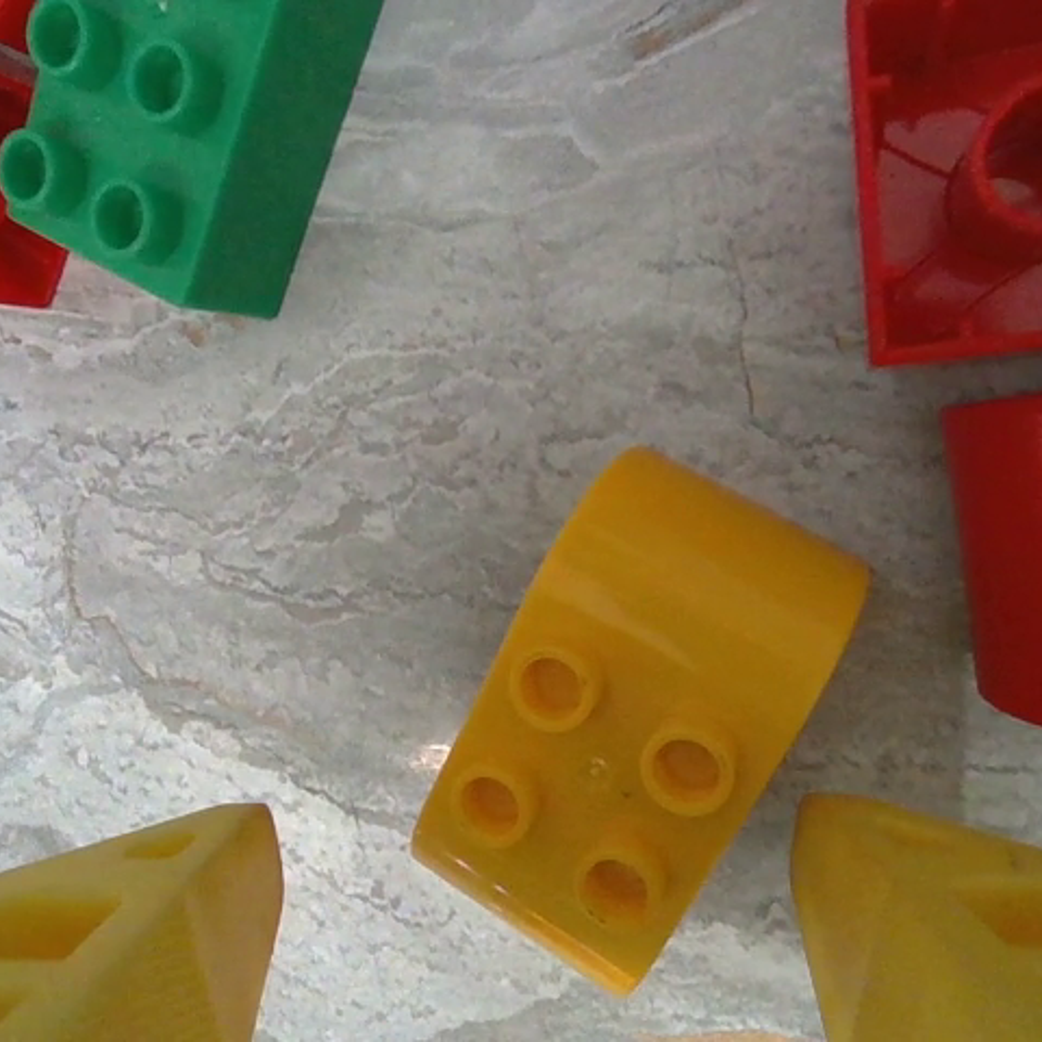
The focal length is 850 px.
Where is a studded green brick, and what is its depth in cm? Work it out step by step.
Location: (170, 153)
Endpoints: (36, 97), (326, 163)
Span in pixels = √((326 − 36)² + (163 − 97)²) = 297 px
Actual span ≈ 3.6 cm
Distance from the camera = focal length × actual span ÷ span in pixels = 850 × 3.6 ÷ 297 = 10.3 cm
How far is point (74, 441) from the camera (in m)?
0.137
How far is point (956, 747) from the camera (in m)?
0.098
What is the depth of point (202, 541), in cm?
13.1
